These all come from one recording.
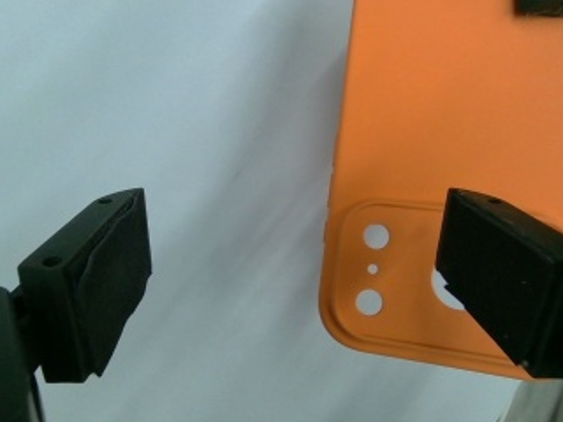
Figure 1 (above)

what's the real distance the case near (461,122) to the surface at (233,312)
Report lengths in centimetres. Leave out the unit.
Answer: 12.4
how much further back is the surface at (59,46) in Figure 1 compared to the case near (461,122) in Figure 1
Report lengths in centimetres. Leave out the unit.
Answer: 3.8
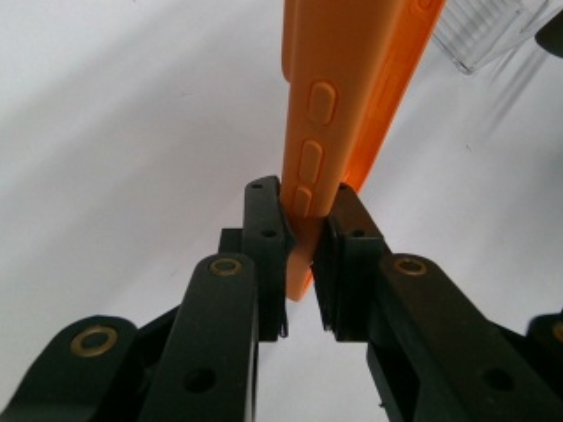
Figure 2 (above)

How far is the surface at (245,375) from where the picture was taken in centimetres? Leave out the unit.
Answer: 5.3
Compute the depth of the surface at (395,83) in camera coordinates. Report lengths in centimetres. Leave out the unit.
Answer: 11.7
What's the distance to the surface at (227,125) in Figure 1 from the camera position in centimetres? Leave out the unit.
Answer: 18.0
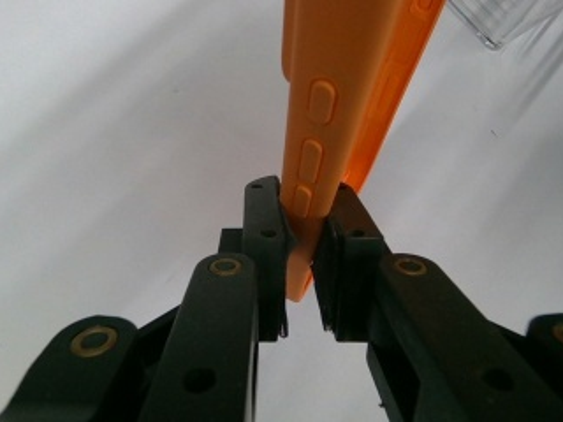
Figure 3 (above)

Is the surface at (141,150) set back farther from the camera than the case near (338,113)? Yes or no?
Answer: yes
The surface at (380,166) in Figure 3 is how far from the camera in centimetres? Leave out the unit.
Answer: 21.1
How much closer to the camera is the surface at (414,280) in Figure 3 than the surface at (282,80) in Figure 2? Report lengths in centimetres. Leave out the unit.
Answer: 14.7
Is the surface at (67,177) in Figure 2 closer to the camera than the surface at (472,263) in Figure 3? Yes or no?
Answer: yes
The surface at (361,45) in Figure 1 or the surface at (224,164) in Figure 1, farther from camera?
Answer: surface at (224,164) in Figure 1
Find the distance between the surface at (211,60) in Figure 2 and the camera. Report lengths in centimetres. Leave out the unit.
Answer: 20.7
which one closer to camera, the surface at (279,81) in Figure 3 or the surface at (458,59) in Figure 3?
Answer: surface at (279,81) in Figure 3
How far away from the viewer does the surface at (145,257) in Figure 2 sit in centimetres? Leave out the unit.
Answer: 17.8
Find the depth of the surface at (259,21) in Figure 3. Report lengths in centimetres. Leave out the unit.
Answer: 20.4
